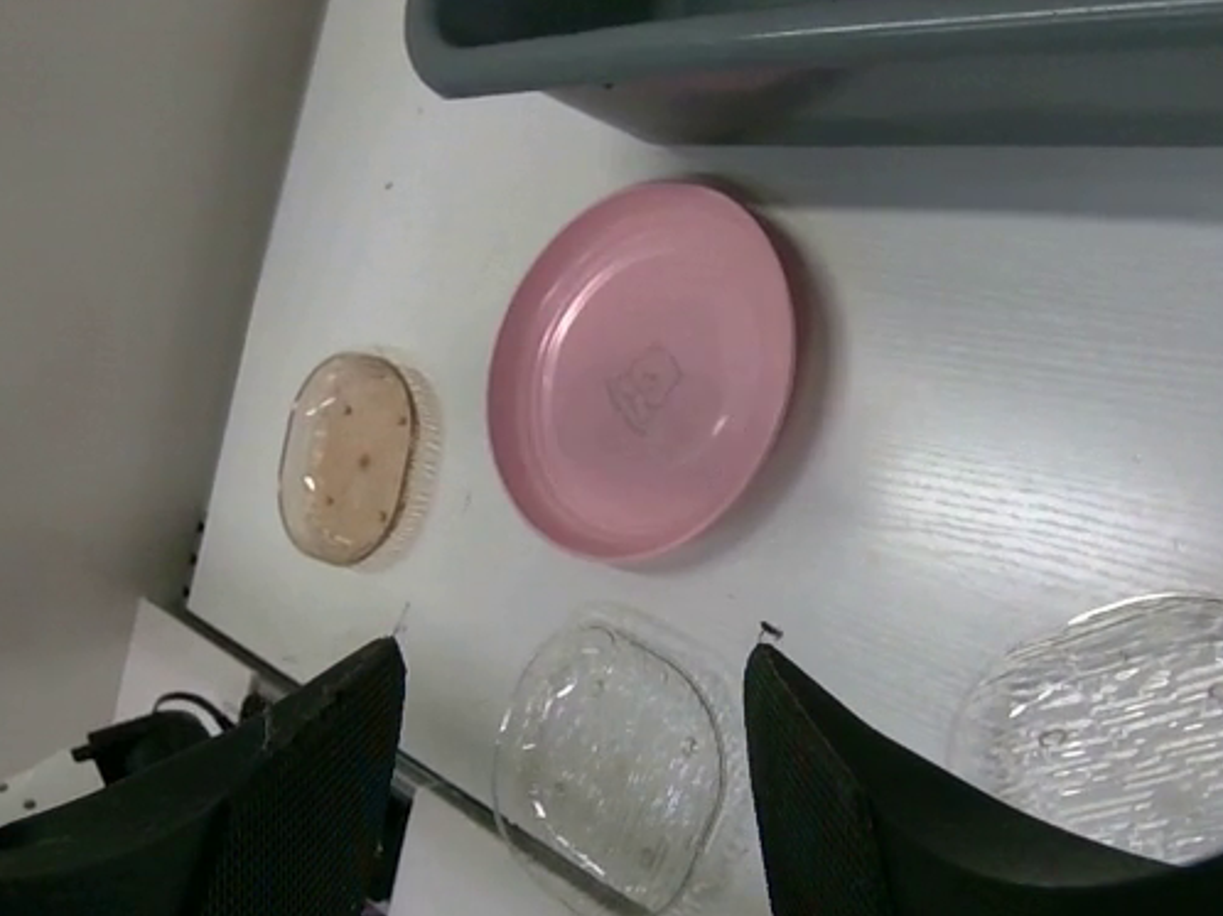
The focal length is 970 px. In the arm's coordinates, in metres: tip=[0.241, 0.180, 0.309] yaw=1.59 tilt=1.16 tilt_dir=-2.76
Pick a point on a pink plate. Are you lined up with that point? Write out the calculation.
Pink plate: at (644, 352)
Going straight down, the gripper lands at: (1082, 678)
Gap right in the image ≈ -0.203 m
Gap up in the image ≈ 0.175 m
Image right, in the arm's axes = (cos(yaw), sin(yaw)) = (cos(1.59), sin(1.59)) = (-0.019, 1.000)
Image up, in the arm's axes = (-sin(yaw), cos(yaw)) = (-1.000, -0.019)
Move = gap right · image right + gap up · image up = -0.203 · (-0.019, 1.000) + 0.175 · (-1.000, -0.019) = (-0.171, -0.206) m
Target = tip + move = (0.241, 0.180) + (-0.171, -0.206) = (0.070, -0.026) m
Distance to move = √((-0.171)² + (-0.206)²) = 0.268 m
Lined up (within 0.02 m)? 0.268 ≥ 0.02, so no
